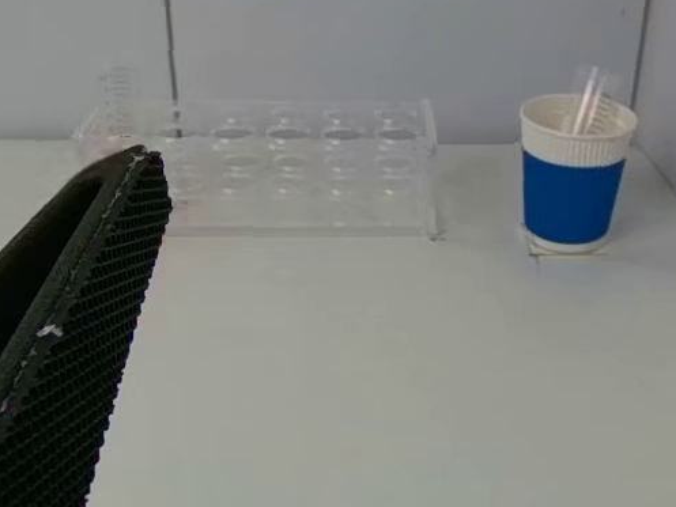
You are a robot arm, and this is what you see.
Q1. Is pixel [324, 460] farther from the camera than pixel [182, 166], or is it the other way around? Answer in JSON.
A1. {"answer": "pixel [182, 166]"}

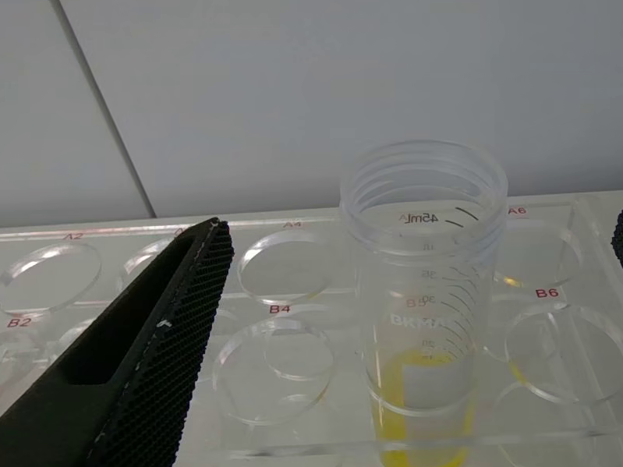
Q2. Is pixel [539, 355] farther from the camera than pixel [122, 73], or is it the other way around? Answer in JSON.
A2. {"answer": "pixel [122, 73]"}

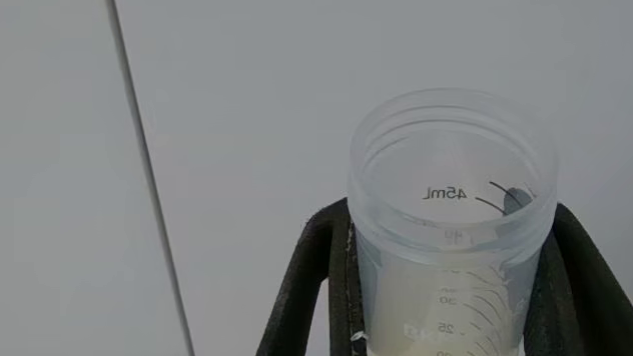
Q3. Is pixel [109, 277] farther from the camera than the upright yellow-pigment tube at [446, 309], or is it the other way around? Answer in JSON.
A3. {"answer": "pixel [109, 277]"}

